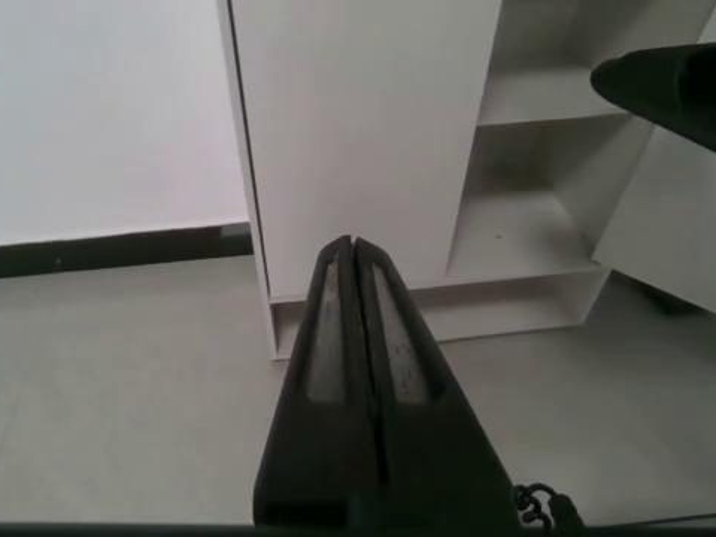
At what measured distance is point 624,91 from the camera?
16.52 inches

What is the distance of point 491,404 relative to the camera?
781mm

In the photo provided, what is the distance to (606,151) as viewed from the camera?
73.7 centimetres

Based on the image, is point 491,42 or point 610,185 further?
point 610,185

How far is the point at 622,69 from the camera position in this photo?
1.384ft

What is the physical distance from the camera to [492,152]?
93.8 centimetres

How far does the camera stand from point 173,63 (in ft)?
2.389

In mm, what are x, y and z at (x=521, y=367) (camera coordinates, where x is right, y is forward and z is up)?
(267, 836, -166)

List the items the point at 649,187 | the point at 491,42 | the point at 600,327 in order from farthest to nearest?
1. the point at 600,327
2. the point at 649,187
3. the point at 491,42

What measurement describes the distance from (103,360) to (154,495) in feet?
0.864

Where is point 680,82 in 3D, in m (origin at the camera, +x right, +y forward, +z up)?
(0.231, 0.371, 0.134)

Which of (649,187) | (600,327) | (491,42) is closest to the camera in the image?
(491,42)

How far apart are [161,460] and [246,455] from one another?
12.2 centimetres

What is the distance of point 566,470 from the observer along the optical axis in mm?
713

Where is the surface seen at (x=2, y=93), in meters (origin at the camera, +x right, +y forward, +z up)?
(-0.554, 0.699, 0.274)

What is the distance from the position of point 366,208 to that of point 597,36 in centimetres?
43.8

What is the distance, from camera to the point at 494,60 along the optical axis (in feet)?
2.639

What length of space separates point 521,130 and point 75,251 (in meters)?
0.865

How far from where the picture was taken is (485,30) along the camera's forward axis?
1.682 ft

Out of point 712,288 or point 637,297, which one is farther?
point 637,297

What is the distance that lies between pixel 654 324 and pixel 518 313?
249 millimetres

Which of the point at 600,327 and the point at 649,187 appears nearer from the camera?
the point at 649,187

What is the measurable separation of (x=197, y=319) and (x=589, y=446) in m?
0.663
